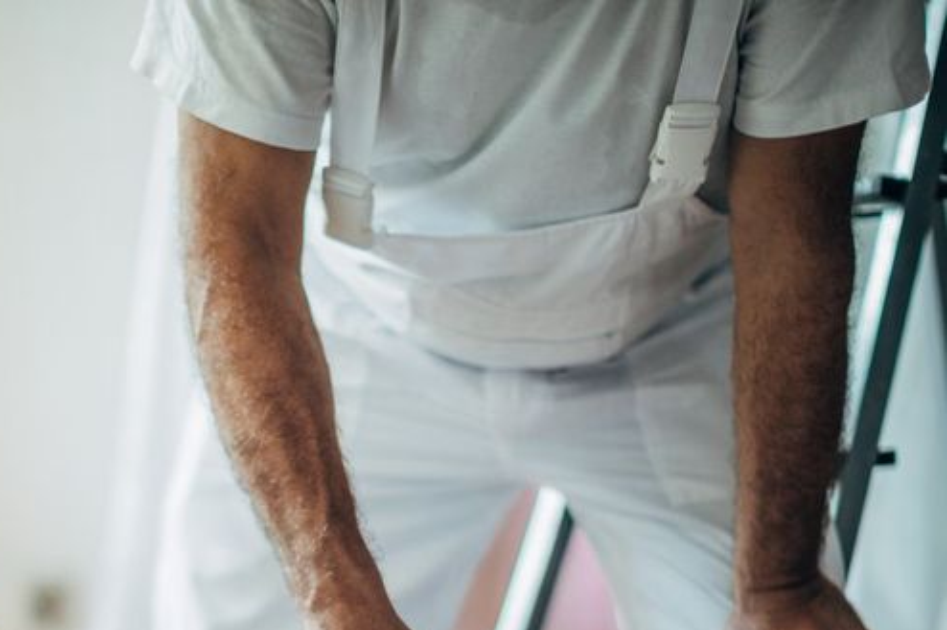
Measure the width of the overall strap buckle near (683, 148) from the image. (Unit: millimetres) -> 36
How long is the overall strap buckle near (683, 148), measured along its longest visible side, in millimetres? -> 65
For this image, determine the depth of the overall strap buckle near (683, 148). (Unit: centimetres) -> 197.6
